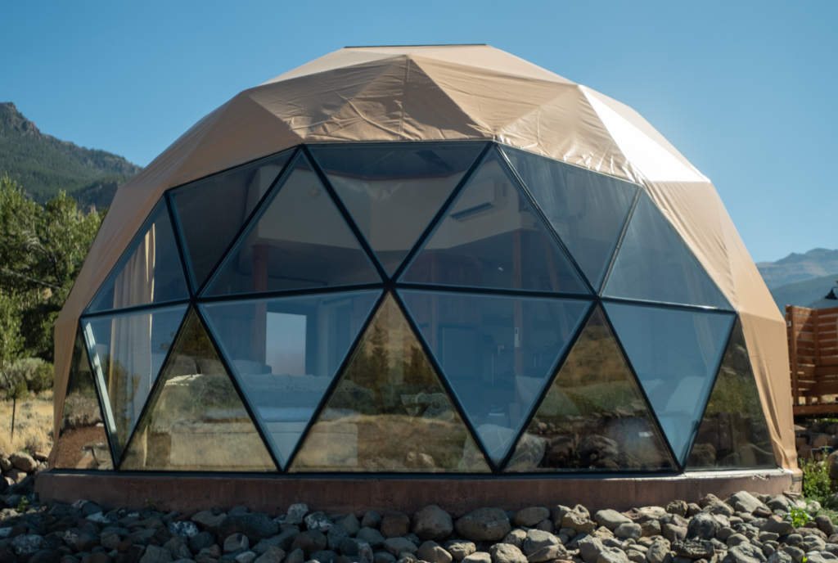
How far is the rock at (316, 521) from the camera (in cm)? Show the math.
Endpoints: (304, 522), (332, 522)
Actual span ≈ 29.8 cm
Apparent span = 332 − 304 = 28 px
Focal length ≈ 630 px
Distance = focal length × actual span / apparent span = 630 × 29.8 / 28 = 670.5 cm
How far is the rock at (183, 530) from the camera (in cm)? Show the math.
Endpoints: (168, 529), (198, 529)
Actual span ≈ 31.5 cm
Apparent span = 198 − 168 = 30 px
Distance = focal length × actual span / apparent span = 630 × 31.5 / 30 = 661.5 cm
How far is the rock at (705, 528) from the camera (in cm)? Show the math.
Endpoints: (687, 526), (720, 526)
Actual span ≈ 33.8 cm
Apparent span = 720 − 687 = 33 px
Distance = focal length × actual span / apparent span = 630 × 33.8 / 33 = 645.3 cm
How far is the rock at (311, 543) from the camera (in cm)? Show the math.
Endpoints: (291, 545), (326, 545)
Actual span ≈ 34.4 cm
Apparent span = 326 − 291 = 35 px
Distance = focal length × actual span / apparent span = 630 × 34.4 / 35 = 619.2 cm
